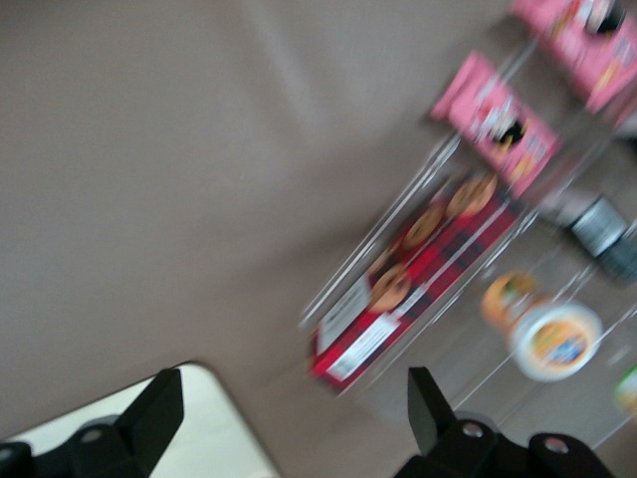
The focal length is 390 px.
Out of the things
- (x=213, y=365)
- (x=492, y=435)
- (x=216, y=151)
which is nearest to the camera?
(x=492, y=435)

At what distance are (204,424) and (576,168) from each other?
0.546 m

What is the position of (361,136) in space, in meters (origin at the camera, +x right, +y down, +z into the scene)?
(0.042, -0.111, 0.414)

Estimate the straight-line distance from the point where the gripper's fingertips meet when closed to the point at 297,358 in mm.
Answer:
344

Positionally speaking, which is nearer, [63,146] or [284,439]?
[63,146]

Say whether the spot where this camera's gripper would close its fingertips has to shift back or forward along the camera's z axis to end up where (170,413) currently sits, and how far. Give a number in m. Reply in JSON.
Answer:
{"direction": "back", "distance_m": 0.024}

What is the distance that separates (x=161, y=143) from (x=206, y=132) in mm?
53

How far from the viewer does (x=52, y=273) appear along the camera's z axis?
470mm

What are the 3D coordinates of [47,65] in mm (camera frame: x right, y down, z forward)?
(-297, -188, 409)

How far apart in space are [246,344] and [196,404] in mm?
115

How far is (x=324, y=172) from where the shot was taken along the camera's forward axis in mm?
425

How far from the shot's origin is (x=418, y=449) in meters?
0.512

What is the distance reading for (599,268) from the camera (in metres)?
0.303

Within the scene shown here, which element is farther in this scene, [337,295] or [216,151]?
[337,295]

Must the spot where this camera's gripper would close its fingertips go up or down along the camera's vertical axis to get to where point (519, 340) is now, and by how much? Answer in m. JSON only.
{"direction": "down", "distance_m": 0.022}

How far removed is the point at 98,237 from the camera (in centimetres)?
45.6

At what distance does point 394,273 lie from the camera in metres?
0.347

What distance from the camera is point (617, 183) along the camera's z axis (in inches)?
16.14

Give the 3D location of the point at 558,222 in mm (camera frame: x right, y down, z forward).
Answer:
(184, -13, 297)

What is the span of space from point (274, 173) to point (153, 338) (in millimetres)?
263

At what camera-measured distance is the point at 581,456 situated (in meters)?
0.084

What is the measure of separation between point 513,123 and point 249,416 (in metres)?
0.465

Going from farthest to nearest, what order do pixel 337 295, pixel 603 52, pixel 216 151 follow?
pixel 337 295 > pixel 216 151 > pixel 603 52

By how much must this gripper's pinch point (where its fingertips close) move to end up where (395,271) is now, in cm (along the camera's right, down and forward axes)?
(7.6, -2.4, 19.3)

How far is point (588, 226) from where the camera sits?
282 mm

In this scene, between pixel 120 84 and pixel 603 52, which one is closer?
pixel 603 52

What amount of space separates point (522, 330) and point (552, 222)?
0.092 m
